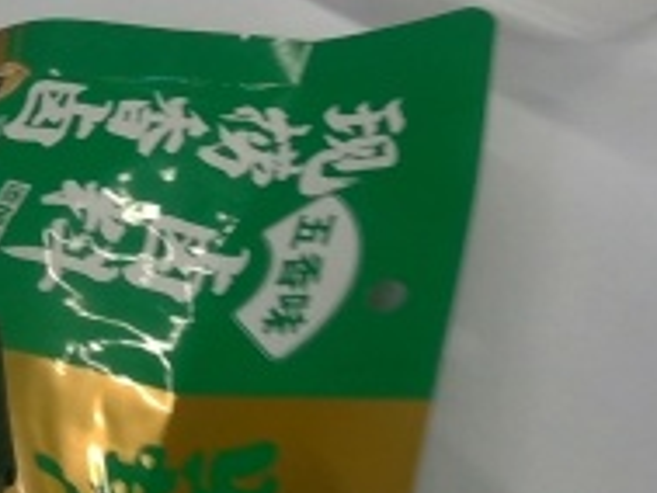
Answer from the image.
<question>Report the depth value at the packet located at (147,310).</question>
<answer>15.9 centimetres</answer>
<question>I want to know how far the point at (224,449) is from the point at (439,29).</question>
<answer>11.6 centimetres</answer>
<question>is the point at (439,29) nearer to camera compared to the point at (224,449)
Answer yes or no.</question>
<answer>no</answer>
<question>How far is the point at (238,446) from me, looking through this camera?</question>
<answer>13.5 centimetres</answer>
